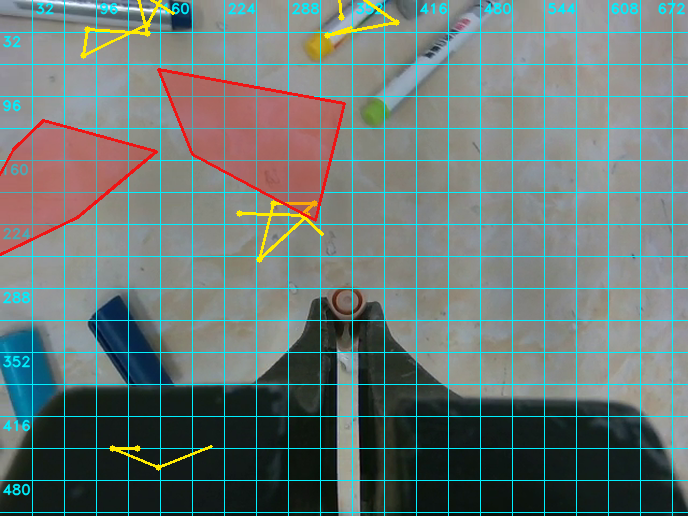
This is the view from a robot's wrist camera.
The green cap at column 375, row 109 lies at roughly 18 centimetres from the camera.
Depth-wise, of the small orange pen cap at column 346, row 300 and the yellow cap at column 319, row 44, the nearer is the small orange pen cap.
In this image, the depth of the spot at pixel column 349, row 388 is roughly 10 centimetres.
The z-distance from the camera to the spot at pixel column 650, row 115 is 26 centimetres.
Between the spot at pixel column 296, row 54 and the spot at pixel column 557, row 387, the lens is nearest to the spot at pixel column 296, row 54.
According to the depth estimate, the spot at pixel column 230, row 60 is 17 centimetres from the camera.
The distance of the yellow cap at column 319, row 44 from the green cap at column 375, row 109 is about 3 centimetres.
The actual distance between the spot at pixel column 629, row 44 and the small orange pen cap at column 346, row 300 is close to 25 centimetres.
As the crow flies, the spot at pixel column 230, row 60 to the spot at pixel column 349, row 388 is 14 centimetres.
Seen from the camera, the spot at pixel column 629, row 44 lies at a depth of 25 centimetres.
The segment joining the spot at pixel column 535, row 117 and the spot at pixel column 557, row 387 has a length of 15 centimetres.
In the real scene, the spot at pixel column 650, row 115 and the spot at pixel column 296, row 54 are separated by 22 centimetres, point to point.
